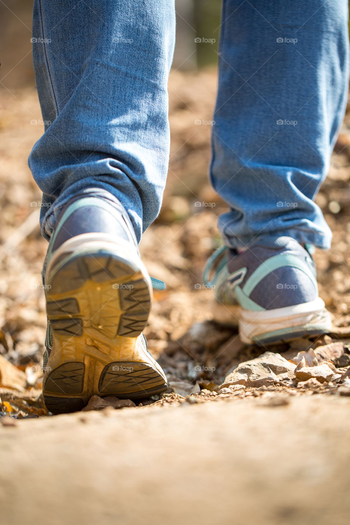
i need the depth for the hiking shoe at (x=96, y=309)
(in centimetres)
43.8

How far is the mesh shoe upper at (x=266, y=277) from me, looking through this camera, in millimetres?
593

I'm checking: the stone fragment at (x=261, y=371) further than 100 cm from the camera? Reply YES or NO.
NO

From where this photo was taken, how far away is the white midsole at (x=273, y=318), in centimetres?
58.2

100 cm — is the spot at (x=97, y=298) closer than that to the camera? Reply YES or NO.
YES

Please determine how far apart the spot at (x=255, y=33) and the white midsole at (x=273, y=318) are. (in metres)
0.278

